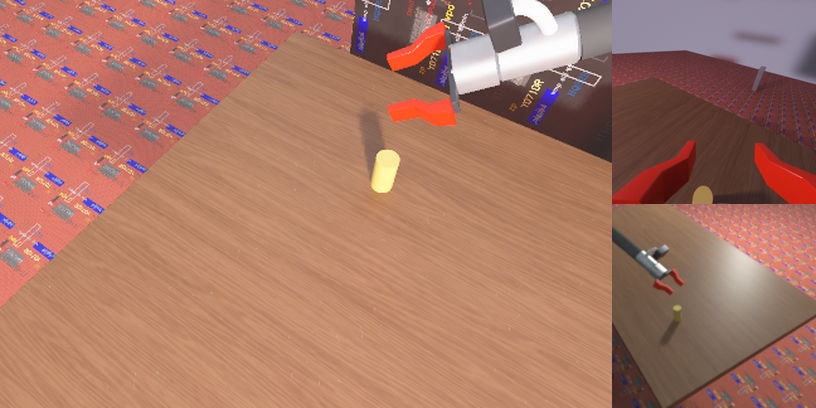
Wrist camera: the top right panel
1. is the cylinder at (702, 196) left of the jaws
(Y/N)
Y
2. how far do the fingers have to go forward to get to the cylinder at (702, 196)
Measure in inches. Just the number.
1.6
